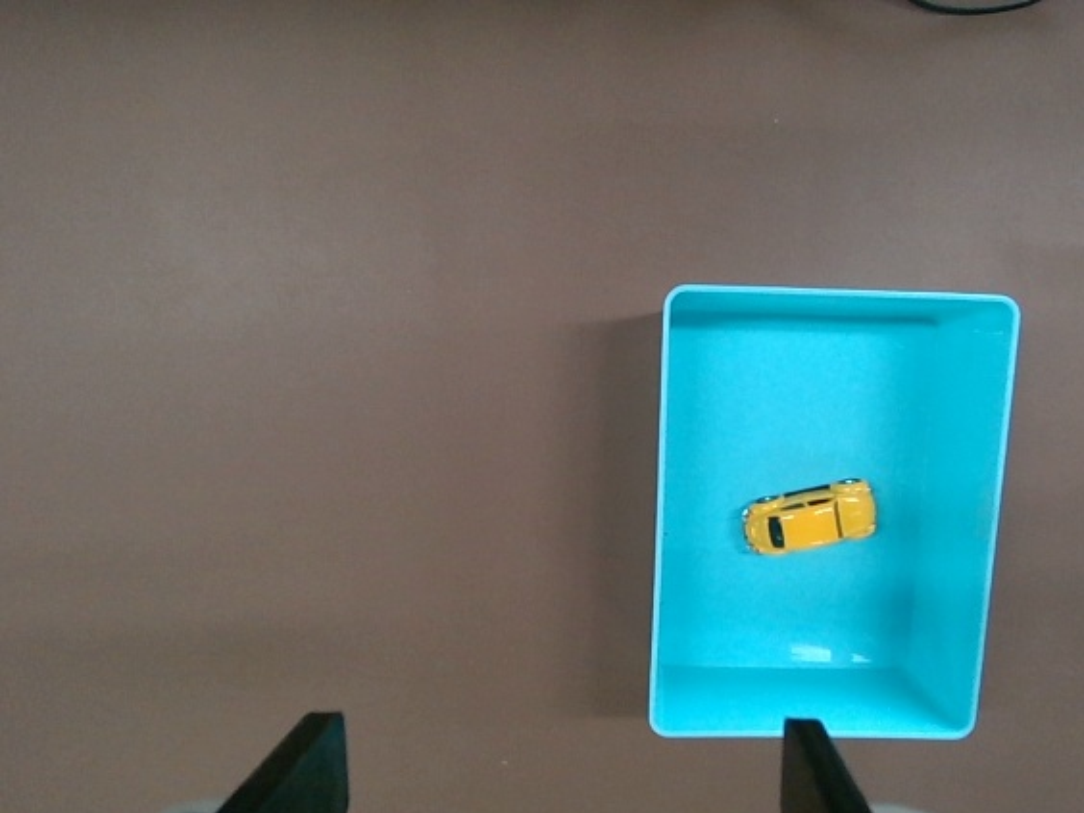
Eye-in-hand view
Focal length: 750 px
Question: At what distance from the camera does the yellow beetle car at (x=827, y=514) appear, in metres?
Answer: 0.575 metres

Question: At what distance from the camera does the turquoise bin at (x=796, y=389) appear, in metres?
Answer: 0.603 metres

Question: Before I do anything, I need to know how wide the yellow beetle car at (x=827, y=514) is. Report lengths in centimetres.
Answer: 4.6 centimetres

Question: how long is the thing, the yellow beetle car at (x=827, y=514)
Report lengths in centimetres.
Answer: 10.4 centimetres

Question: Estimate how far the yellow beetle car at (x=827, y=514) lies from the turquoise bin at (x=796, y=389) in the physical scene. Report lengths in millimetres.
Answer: 105 millimetres

